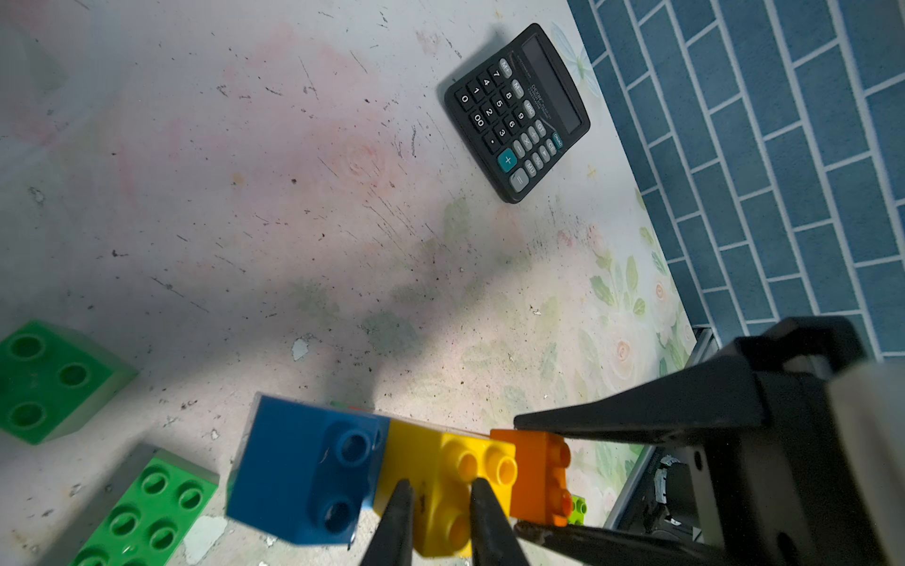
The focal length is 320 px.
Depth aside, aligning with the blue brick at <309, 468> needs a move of 3.6 centimetres to the left and 1.1 centimetres up.
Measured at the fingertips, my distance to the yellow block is 1.2 centimetres.
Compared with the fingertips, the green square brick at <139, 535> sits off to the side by 13.1 centimetres to the left.
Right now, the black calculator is 33.4 centimetres from the gripper tips.
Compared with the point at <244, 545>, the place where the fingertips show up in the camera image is higher.
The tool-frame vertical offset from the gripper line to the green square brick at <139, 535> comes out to 5.7 centimetres down.
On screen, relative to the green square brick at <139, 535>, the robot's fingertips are higher.
